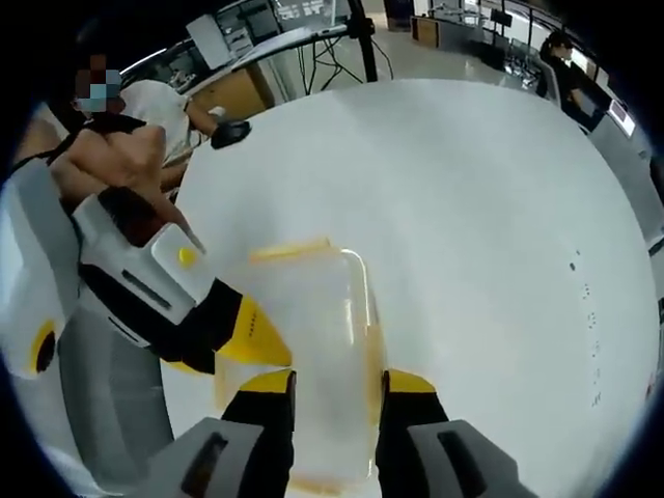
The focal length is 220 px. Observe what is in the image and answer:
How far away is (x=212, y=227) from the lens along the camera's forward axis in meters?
0.28

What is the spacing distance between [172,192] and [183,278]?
0.71 meters

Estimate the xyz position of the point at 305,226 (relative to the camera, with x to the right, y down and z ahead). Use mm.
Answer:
(-32, -45, 246)

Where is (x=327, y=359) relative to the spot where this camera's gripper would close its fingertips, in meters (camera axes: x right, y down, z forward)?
(-0.017, 0.030, 0.060)

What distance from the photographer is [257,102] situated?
1.30 meters

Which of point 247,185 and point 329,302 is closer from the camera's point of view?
point 329,302

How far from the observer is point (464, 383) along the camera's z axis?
15.4 centimetres

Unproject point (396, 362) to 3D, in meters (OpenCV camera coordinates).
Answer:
(0.056, 0.086, 0.176)

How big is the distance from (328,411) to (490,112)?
1.820 ft

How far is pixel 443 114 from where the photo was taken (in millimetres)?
281

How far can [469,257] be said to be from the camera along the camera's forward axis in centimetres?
19.4

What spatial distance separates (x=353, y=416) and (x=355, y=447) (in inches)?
1.39

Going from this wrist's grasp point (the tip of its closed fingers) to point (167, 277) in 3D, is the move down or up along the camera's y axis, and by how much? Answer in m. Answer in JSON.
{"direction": "up", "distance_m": 0.051}

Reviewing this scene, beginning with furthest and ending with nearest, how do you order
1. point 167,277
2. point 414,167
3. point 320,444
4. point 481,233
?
point 414,167
point 481,233
point 320,444
point 167,277

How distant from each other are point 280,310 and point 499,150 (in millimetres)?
386

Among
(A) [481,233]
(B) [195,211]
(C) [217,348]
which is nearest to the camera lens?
(C) [217,348]

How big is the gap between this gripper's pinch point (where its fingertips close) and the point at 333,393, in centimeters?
7.9

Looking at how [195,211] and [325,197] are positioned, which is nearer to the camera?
[325,197]

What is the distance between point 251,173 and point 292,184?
0.09 metres

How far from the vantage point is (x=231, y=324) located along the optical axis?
8.4 centimetres

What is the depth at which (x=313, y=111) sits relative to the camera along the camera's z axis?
0.34m

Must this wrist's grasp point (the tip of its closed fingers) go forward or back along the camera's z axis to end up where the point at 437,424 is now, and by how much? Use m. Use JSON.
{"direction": "back", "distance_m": 0.078}

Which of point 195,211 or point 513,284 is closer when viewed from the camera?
point 513,284

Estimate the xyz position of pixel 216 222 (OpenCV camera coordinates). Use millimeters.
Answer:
(-172, -63, 284)

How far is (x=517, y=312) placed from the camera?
162mm

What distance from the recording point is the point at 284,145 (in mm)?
315

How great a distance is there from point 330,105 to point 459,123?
0.24 meters
